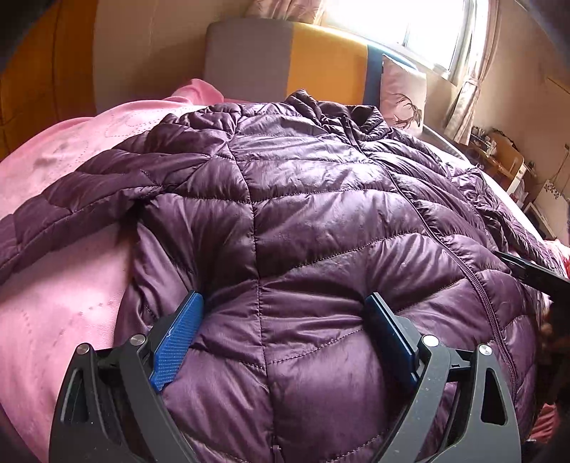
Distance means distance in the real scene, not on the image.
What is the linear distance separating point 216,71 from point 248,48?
173mm

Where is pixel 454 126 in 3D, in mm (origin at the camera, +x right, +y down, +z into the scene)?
(1307, -860, 1176)

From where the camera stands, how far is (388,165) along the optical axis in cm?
23.6

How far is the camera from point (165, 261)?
0.116 metres

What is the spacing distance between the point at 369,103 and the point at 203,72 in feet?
2.614

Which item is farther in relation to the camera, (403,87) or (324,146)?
(403,87)

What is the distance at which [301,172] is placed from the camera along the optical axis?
16.9 centimetres

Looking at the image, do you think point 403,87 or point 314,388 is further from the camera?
point 403,87

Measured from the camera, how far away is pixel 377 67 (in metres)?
0.779

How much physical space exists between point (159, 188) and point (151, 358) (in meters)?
0.116

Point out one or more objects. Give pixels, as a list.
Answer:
- pink bedspread (53, 285)

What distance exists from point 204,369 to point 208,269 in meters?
0.060

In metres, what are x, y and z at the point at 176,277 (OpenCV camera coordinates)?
(-0.065, 0.024, 0.116)

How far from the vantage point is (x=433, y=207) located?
0.179 metres

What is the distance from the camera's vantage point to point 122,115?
29.7 centimetres

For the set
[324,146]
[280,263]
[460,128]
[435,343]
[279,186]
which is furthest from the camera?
[460,128]

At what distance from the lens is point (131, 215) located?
13.5 cm

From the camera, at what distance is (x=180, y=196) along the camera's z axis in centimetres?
13.9
